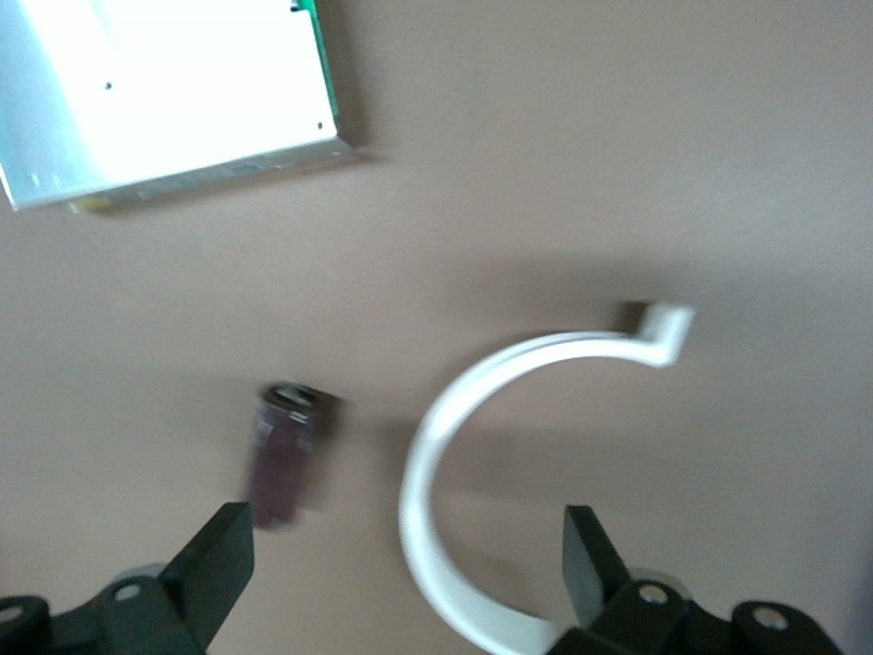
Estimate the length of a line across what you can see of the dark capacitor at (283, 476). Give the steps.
Real span ≈ 6.8 cm
Edges: (276, 528), (297, 384)
Span in the image = √((297 − 276)² + (528 − 384)²) = 146 px
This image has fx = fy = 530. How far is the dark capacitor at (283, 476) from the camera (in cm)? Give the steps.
Depth = focal length × real span / span in the image = 530 × 6.8 / 146 = 24.7 cm
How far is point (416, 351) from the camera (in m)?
0.25
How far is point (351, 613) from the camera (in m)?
0.28
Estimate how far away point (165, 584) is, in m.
0.11
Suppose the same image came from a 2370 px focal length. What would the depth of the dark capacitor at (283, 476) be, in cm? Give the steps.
Depth = focal length × real span / span in the image = 2370 × 6.8 / 146 = 110.4 cm
